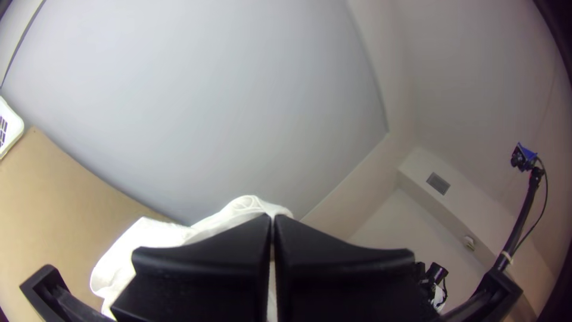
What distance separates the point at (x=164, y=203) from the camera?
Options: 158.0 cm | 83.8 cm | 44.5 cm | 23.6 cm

83.8 cm

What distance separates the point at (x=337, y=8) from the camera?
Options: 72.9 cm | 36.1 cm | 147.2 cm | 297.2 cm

72.9 cm

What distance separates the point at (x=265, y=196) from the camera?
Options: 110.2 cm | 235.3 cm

110.2 cm

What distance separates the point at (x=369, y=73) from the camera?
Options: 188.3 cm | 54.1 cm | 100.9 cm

100.9 cm

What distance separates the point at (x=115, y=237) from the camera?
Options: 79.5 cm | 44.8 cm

44.8 cm

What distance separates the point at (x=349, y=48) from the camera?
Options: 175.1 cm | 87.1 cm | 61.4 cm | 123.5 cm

87.1 cm

